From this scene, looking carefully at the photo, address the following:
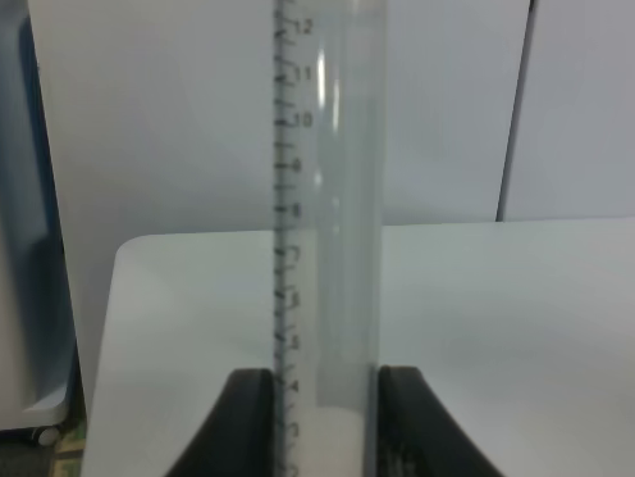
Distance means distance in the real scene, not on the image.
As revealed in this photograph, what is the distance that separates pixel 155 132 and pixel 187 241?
9.4cm

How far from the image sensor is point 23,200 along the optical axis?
105.0cm

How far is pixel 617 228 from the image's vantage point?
0.693 metres

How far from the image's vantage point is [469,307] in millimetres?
574

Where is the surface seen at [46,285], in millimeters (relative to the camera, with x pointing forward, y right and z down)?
(1179, -410, 71)

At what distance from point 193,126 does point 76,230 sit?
145mm

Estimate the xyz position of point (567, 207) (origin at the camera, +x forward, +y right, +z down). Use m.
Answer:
(0.704, 0.223, -0.028)

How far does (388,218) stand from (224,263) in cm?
16.4

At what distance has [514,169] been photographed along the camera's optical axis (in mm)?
678

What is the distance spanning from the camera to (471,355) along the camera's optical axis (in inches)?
20.66

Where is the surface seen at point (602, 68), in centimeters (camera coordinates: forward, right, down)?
(63.6, 22.9, -13.7)

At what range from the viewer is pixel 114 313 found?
543 mm

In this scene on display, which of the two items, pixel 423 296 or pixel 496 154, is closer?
pixel 423 296

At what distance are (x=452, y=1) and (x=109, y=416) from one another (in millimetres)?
386

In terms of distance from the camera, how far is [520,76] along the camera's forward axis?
63.3cm

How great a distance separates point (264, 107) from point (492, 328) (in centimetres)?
25.1

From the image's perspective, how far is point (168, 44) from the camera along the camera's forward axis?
0.599 m

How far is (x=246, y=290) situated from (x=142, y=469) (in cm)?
18.0

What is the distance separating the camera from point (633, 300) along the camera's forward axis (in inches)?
23.40
